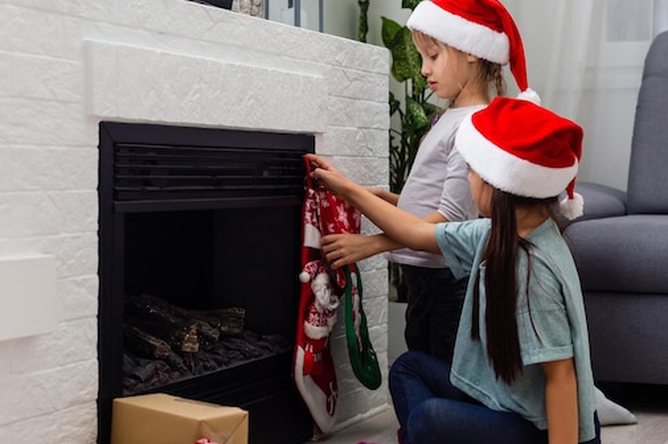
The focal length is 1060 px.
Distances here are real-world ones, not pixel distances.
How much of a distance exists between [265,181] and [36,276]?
703 mm

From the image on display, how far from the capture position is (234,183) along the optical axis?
2192mm

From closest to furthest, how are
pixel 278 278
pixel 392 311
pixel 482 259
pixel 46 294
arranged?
1. pixel 46 294
2. pixel 482 259
3. pixel 278 278
4. pixel 392 311

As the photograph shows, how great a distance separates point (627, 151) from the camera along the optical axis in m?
3.59

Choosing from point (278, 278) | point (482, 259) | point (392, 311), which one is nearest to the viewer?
point (482, 259)

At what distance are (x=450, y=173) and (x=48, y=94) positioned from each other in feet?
2.93

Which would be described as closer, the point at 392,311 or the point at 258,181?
the point at 258,181

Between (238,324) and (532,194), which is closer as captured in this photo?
(532,194)

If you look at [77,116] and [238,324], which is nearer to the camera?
[77,116]

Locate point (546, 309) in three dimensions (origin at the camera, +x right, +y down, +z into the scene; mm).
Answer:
(391, 161, 1948)

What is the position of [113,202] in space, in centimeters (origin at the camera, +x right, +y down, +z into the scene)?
(-39, -3, 187)

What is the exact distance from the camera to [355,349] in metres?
2.40

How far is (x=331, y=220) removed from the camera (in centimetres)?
236

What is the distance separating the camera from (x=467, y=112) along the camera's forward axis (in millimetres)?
2310

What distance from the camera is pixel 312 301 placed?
2340 millimetres

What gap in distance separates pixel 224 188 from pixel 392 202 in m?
0.53

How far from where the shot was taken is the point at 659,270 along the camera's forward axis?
2.60 metres

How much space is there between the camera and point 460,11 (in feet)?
7.60

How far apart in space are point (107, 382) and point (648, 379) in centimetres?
143

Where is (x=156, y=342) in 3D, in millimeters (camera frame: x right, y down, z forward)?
(-363, 248, 2174)

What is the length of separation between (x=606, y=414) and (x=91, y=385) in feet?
4.21

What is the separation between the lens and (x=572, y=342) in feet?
6.40

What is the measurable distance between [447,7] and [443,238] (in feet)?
1.82
